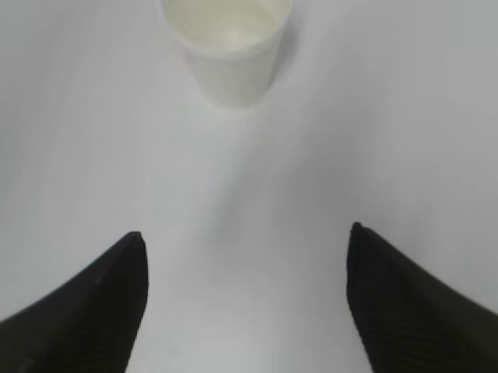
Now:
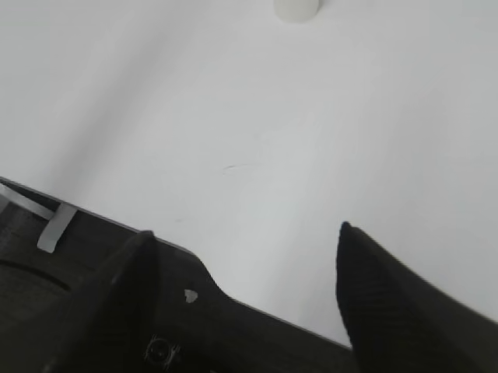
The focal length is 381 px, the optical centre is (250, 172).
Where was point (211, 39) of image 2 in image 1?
[96, 145]
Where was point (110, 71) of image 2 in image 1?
out of view
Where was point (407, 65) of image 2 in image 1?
[426, 197]
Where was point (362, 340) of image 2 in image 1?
on the gripper
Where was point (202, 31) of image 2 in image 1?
[81, 128]
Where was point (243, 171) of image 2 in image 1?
out of view
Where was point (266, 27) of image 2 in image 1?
[191, 119]
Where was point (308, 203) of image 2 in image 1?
out of view
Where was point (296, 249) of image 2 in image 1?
out of view
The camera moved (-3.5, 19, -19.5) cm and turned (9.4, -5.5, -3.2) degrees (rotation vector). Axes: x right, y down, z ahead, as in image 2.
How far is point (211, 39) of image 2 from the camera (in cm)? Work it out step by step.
Match in image 1: (96, 145)
Lens distortion: small
With the camera's turn undone = (96, 145) rotated by (-9.4, 5.5, 3.2) degrees = (137, 200)
Shift in y = 200 - 39 = 161 px
Pixels from centre = 200 - 172 = 28 px
Depth = (focal length * move down - pixels from centre * move ahead) / shift = (381 * 19 - 28 * (-19.5)) / 161 = (7239 - (-546)) / 161 = 7785 / 161 = 48.4 cm
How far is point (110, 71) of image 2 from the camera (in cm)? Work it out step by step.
Match in image 1: out of view, so can't triangulate
Depth by eye: about 47.6 cm
